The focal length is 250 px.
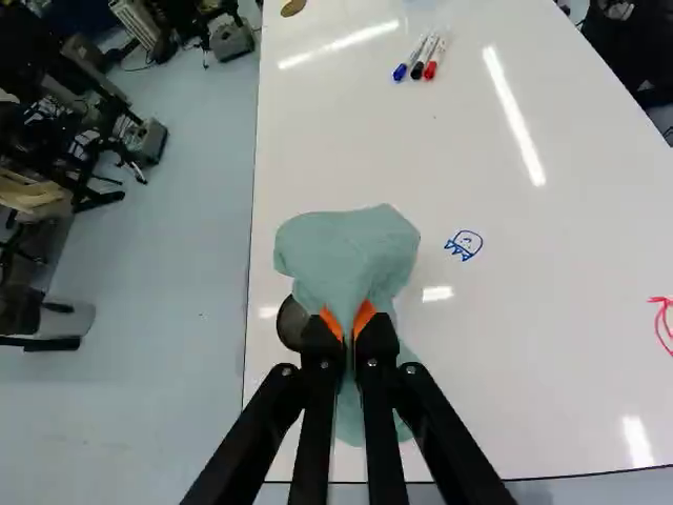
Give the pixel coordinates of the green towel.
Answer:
(349,247)

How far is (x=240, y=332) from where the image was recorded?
124.9 centimetres

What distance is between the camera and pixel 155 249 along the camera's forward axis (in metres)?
1.64

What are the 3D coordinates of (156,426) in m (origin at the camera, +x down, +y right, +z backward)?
(0.802, -0.925, -1.203)

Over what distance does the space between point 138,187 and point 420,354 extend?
8.077 feet

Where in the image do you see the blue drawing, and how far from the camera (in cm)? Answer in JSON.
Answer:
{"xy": [465, 245], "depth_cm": 33.1}

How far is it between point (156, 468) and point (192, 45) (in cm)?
352.0

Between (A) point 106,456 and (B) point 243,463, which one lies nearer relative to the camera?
(B) point 243,463

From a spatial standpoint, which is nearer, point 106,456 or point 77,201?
point 106,456

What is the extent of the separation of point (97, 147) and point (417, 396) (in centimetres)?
328.9

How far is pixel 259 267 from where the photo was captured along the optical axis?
413 millimetres

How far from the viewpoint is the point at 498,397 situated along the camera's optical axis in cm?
26.6

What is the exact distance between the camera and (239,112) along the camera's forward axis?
1.89 metres

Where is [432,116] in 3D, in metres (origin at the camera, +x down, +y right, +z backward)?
(-0.242, 0.144, -0.417)

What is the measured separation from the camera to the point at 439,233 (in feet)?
1.14

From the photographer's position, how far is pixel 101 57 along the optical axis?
2895 millimetres

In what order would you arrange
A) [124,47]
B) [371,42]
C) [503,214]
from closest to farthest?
1. [503,214]
2. [371,42]
3. [124,47]

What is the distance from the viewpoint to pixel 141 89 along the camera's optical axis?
251.8 centimetres

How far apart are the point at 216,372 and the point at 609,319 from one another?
140.2 centimetres
